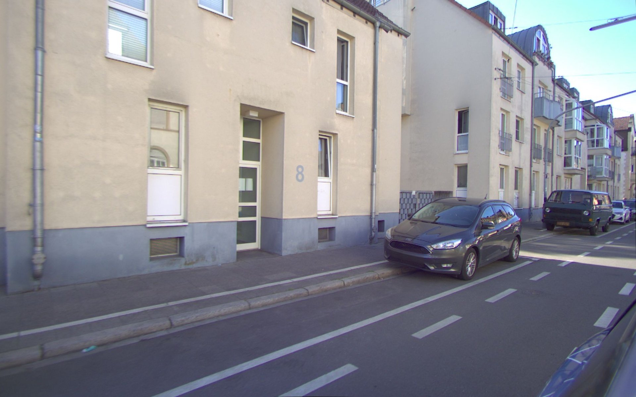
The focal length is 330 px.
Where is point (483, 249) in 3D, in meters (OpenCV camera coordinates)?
(3.37, 1.05, 6.52)

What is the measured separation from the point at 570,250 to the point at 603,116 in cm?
3199

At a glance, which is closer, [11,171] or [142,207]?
[11,171]

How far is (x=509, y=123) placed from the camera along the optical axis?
17.1 metres

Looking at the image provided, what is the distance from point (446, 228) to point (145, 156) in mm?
5791

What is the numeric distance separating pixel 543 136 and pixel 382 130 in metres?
15.1

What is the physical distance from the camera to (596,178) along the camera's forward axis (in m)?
32.2

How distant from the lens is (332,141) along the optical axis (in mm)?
9079

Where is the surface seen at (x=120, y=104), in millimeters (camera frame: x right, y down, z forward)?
(-3264, -1473, 5549)

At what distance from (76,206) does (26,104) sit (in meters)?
1.56

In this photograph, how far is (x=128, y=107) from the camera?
561cm

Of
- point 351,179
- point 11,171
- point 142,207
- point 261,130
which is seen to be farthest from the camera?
point 351,179

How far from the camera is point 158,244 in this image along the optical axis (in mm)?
6215

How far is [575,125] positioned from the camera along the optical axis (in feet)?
78.2

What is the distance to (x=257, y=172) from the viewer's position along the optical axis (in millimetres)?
8389

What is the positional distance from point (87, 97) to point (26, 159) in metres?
1.24

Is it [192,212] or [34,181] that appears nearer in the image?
[34,181]

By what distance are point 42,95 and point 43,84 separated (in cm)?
16

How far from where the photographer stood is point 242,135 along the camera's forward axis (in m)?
8.17

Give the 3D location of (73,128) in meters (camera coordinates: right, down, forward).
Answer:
(-3.76, -1.00, 5.15)

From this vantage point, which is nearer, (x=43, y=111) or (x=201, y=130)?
(x=43, y=111)

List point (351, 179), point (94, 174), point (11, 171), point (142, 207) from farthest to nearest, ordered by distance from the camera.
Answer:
point (351, 179) > point (142, 207) > point (94, 174) > point (11, 171)

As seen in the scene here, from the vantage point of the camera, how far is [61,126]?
16.5 feet
